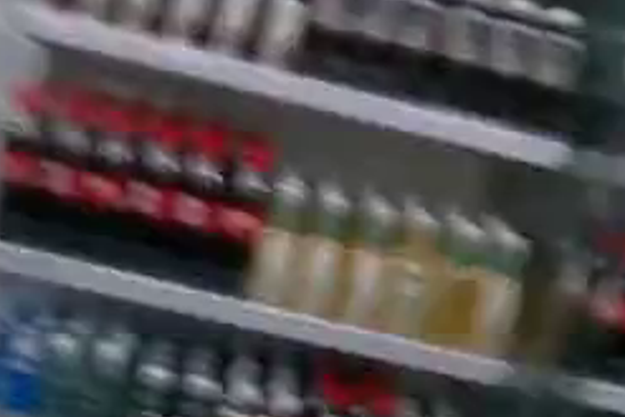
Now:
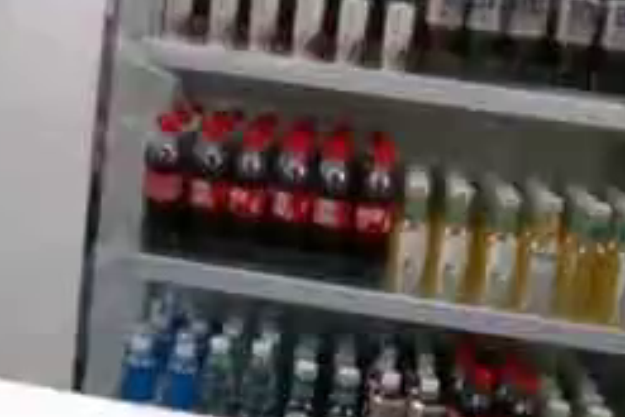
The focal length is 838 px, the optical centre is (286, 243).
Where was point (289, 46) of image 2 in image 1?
[167, 30]
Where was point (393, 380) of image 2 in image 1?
[250, 395]
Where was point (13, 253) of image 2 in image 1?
out of view
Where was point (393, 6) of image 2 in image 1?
[281, 0]
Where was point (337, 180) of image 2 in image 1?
[208, 178]
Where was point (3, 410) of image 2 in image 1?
out of view
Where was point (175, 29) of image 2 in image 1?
out of view
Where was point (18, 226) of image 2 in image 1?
out of view
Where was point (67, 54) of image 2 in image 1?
out of view
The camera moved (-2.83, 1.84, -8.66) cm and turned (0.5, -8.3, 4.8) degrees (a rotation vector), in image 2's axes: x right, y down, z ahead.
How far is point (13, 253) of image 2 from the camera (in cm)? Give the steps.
Match in image 1: out of view, so can't triangulate
Depth ≈ 212.3 cm
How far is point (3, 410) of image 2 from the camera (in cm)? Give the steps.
Match in image 1: out of view, so can't triangulate
Depth ≈ 61.5 cm
